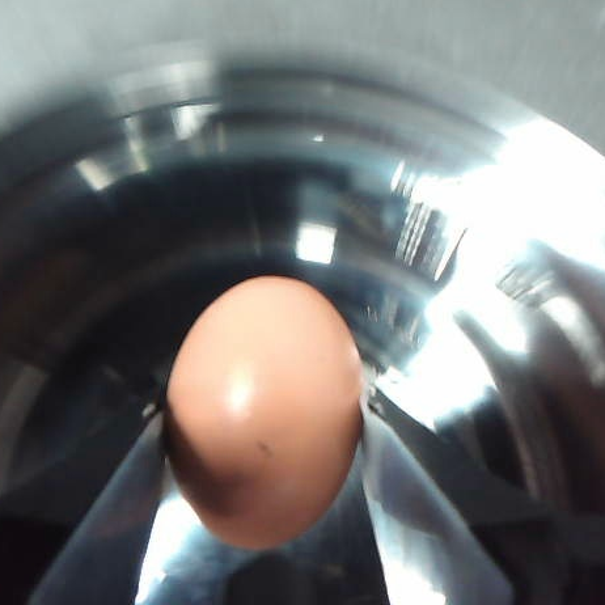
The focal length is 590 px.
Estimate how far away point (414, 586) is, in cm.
9.7
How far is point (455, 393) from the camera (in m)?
0.196
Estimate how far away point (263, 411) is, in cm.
10.5
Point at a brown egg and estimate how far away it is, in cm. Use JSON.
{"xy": [263, 418], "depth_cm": 10.5}
